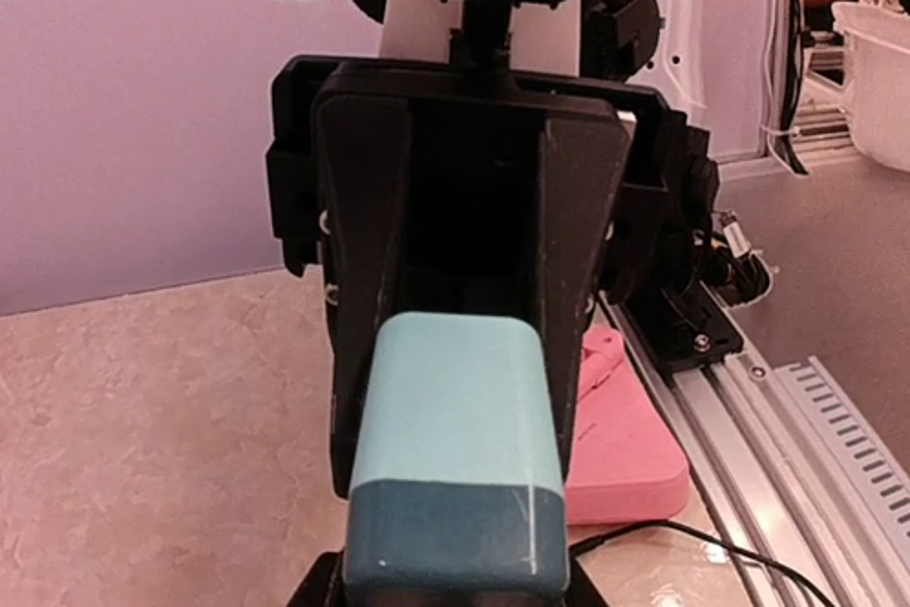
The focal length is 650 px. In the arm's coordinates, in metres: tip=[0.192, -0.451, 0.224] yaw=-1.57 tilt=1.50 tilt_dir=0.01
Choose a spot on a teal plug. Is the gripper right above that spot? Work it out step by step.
Teal plug: at (454, 447)
Where the gripper would land: (442, 574)
Error right in the picture ≈ 0.005 m
Error up in the picture ≈ -0.003 m
Picture right, in the arm's axes = (cos(yaw), sin(yaw)) = (cos(-1.57), sin(-1.57)) = (0.001, -1.000)
Picture up, in the arm's axes = (-sin(yaw), cos(yaw)) = (1.000, 0.001)
Move = error right × picture right + error up × picture up = 0.005 × (0.001, -1.000) + (-0.003) × (1.000, 0.001) = (-0.003, -0.005) m
Goal = tip + move = (0.192, -0.451) + (-0.003, -0.005) = (0.189, -0.456) m
Length of the move = √((-0.003)² + (-0.005)²) = 0.006 m
Lined up (within 0.02 m)? 0.006 < 0.02, so yes
